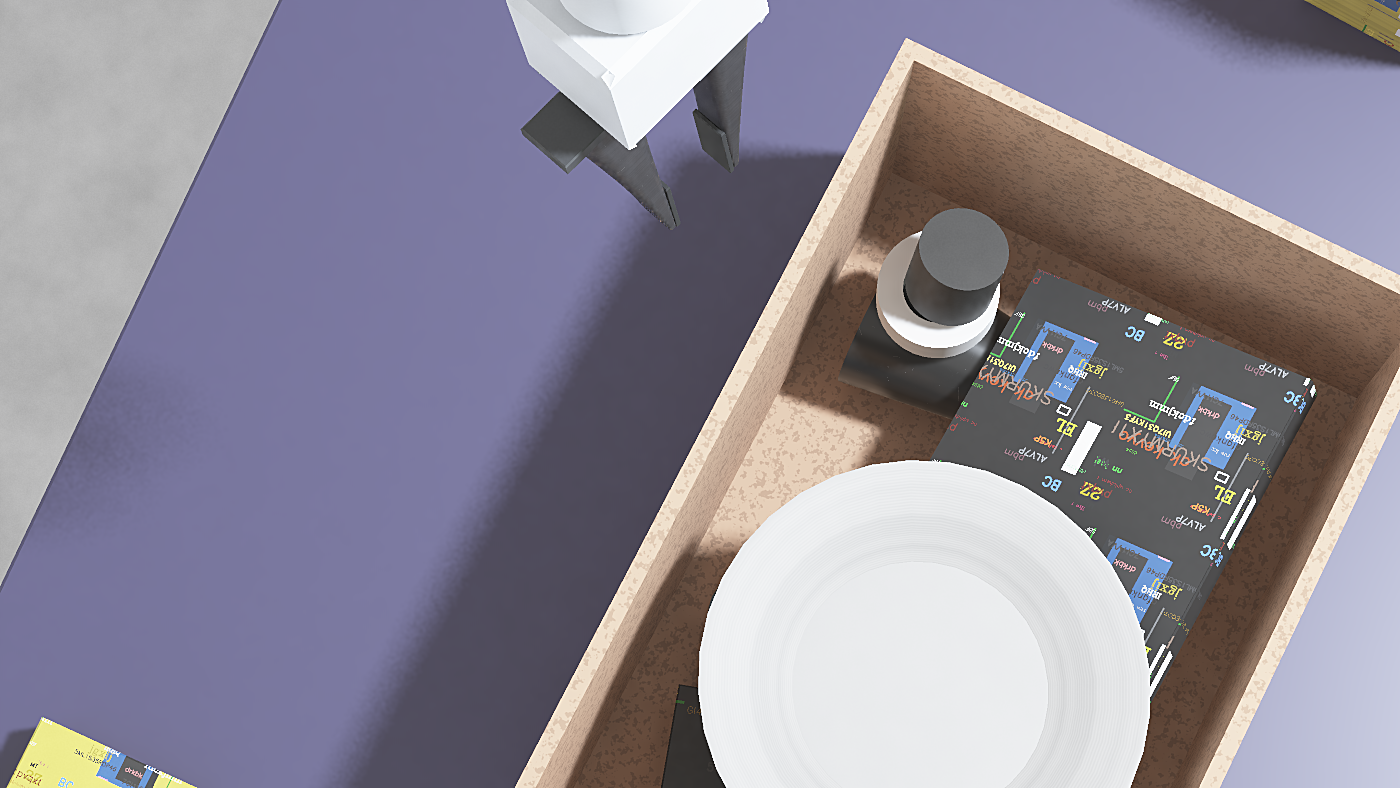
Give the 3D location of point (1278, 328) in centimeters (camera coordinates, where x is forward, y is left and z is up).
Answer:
(166.4, -26.7, 3.0)

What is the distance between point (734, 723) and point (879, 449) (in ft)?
0.707

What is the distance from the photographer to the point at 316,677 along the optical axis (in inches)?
65.87

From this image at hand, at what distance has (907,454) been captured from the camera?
66.78 inches

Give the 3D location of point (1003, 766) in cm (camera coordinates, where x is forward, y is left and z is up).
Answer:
(154.4, -13.0, -16.0)

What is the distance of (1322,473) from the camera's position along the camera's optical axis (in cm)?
168.4

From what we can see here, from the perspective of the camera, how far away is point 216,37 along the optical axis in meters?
2.525

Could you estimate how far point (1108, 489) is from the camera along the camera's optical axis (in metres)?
1.593

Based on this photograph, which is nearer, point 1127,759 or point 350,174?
point 1127,759

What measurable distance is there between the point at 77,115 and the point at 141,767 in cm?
96.5

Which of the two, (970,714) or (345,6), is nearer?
(970,714)

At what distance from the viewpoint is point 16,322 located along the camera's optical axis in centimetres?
247.6

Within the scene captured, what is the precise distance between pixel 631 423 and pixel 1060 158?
0.250 m

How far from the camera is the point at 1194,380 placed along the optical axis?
1.603m

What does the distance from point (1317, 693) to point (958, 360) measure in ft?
0.757

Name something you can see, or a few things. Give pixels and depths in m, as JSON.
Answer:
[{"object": "cylinder", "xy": [956, 267], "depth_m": 1.580}]

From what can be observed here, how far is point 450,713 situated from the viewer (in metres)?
1.670
